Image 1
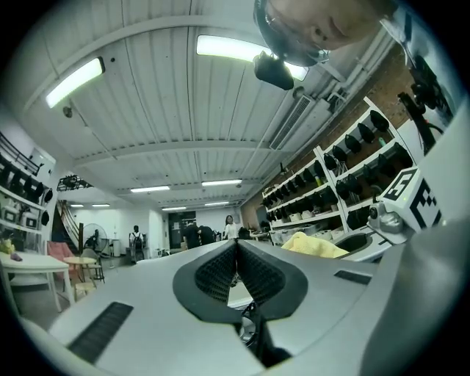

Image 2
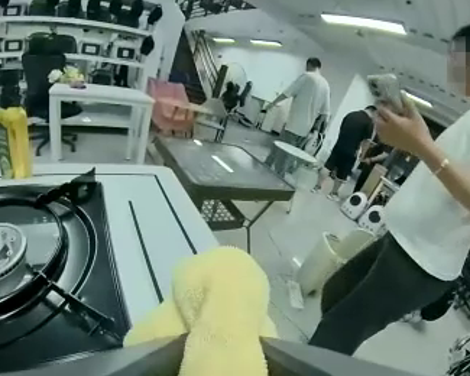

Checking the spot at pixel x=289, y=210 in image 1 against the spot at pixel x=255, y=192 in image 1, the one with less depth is the spot at pixel x=289, y=210 in image 1.
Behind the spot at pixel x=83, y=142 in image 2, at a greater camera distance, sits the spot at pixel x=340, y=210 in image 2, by 0.86m.
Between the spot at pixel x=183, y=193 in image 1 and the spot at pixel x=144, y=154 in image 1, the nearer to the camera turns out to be the spot at pixel x=144, y=154 in image 1.
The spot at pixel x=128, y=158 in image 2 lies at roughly 2.40m from the camera.
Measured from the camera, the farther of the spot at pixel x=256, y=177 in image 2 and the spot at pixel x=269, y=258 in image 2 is the spot at pixel x=269, y=258 in image 2.
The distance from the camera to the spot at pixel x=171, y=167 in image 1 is 2.84m.
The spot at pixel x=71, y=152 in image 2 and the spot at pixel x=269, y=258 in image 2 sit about 2.40m from each other.
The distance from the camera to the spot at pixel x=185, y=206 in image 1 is 4.65m.
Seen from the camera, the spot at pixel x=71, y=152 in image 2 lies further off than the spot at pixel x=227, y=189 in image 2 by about 1.22m.
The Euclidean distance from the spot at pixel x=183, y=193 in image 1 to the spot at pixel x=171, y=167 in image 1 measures 1.75m.
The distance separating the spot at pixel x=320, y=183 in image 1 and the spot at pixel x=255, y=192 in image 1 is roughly 3.00m.
